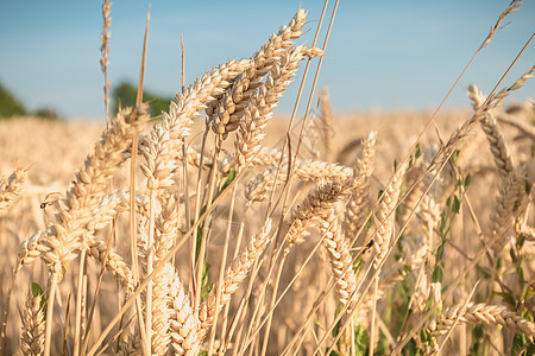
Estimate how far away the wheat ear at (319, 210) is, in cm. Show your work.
Opposite edges: (355, 179), (284, 251)
True size: about 6.9 cm
Apparent size = sqrt((355 - 284)^2 + (251 - 179)^2) = 101 px
Focal length: about 940 px
Distance from the camera = focal length * true size / apparent size = 940 * 6.9 / 101 = 64.2 cm
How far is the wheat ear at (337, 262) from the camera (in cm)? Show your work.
Opposite edges: (328, 212), (353, 302)
True size: about 6.7 cm
Apparent size = sqrt((353 - 328)^2 + (302 - 212)^2) = 93 px
Distance from the camera = focal length * true size / apparent size = 940 * 6.7 / 93 = 67.7 cm
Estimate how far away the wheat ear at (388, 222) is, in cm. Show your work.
Opposite edges: (398, 165), (376, 269)
True size: about 7.8 cm
Apparent size = sqrt((398 - 376)^2 + (269 - 165)^2) = 106 px
Distance from the camera = focal length * true size / apparent size = 940 * 7.8 / 106 = 69.2 cm
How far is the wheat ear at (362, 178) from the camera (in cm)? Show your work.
Opposite edges: (371, 131), (348, 238)
True size: about 8.6 cm
Apparent size = sqrt((371 - 348)^2 + (238 - 131)^2) = 109 px
Distance from the camera = focal length * true size / apparent size = 940 * 8.6 / 109 = 74.2 cm
